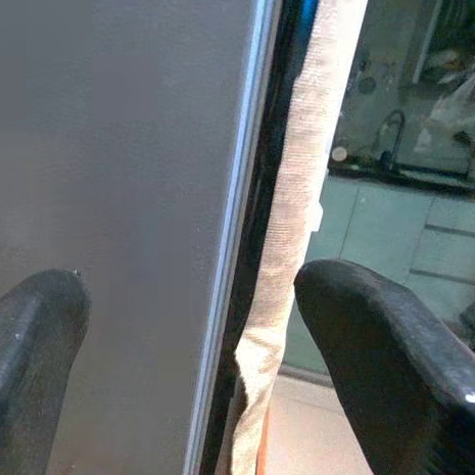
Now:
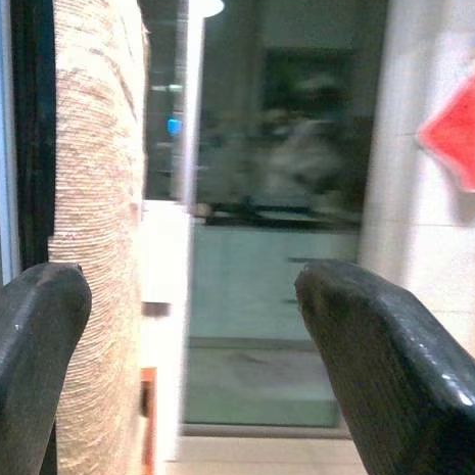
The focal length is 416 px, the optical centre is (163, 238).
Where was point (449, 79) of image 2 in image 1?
out of view
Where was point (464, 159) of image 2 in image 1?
out of view
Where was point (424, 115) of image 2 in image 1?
out of view
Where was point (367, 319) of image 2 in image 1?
on the gripper
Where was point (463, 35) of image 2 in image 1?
out of view
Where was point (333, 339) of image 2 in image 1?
on the gripper
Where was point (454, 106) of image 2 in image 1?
out of view
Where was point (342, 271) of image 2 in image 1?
on the gripper
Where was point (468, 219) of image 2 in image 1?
out of view
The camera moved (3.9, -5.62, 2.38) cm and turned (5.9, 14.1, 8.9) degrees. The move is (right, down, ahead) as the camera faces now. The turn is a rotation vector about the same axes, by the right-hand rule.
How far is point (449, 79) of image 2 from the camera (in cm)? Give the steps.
Match in image 1: out of view, so can't triangulate
Estimated depth ≈ 100.2 cm
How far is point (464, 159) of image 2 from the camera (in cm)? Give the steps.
Match in image 1: out of view, so can't triangulate
Estimated depth ≈ 100.7 cm
